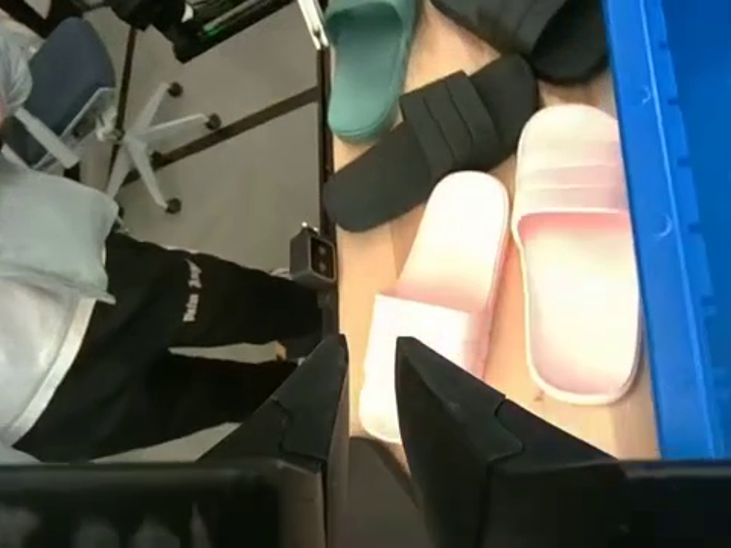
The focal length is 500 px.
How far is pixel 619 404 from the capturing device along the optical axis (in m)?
0.379

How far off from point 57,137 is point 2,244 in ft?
4.337

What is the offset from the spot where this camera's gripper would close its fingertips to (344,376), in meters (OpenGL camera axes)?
(-0.008, 0.000, 0.023)

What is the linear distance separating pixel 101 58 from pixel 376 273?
5.438 ft

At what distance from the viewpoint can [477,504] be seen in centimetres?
6.6

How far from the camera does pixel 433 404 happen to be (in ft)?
0.264

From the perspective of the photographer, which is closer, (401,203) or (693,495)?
(693,495)

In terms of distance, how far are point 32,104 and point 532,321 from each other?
6.412 feet

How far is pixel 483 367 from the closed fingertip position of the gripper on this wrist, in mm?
333

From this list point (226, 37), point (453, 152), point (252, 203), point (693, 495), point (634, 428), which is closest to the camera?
point (693, 495)

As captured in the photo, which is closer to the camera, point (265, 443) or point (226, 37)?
point (265, 443)

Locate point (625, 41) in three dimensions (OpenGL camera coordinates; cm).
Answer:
(12.6, 11.3, -24.7)

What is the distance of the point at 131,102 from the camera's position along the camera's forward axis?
2.406m

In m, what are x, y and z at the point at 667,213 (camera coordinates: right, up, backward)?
(0.126, 0.025, -0.214)

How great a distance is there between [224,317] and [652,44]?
0.707 meters

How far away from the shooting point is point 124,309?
63.8cm

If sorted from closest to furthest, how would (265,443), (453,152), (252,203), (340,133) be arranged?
(265,443) → (453,152) → (340,133) → (252,203)

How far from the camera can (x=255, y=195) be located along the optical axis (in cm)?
180.9

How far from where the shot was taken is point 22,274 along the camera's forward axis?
533 millimetres

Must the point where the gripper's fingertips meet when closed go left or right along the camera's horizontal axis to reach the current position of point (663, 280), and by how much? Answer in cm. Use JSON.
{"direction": "right", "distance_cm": 11.7}

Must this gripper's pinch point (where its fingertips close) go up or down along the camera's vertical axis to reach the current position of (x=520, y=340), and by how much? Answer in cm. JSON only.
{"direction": "down", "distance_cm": 3.7}

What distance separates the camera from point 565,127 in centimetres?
43.2

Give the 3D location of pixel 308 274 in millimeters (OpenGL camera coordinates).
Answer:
(-57, -1, -491)

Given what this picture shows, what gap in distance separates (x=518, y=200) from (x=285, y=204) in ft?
4.549

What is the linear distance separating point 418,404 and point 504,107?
431 mm

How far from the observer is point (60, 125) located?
5.286 feet

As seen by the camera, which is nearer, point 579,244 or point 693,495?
point 693,495
